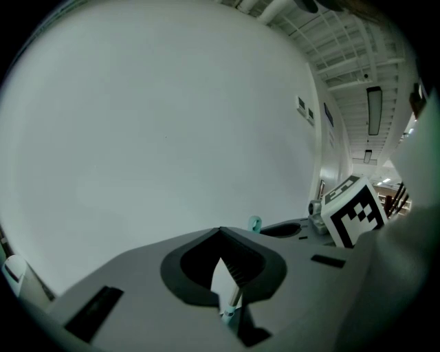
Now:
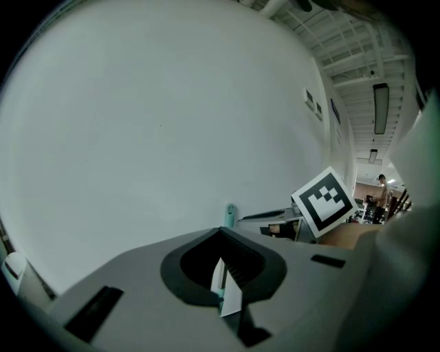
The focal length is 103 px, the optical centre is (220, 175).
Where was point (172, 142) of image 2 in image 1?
[177, 152]
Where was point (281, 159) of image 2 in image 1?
[272, 164]
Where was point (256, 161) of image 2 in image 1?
[248, 167]
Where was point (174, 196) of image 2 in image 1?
[178, 198]
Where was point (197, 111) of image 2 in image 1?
[197, 125]
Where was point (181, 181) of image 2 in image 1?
[184, 186]
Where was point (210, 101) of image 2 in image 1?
[208, 115]
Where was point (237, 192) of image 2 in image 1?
[232, 194]
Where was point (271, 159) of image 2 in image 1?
[262, 165]
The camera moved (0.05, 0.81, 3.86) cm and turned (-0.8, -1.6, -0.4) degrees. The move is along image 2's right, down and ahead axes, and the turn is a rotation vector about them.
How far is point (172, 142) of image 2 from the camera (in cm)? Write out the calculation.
Same point in image 1: (177, 152)
Lens distortion: small
Without the rotation = (177, 152) rotated by (0.8, 1.6, 0.4) degrees = (180, 150)
Shift in x = 180 − 172 = 8 px, too small to triangulate
Depth by eye ≈ 18.3 cm
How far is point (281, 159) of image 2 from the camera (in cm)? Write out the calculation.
Same point in image 1: (272, 164)
Lens distortion: too large to triangulate
Depth by eye ≈ 29.5 cm
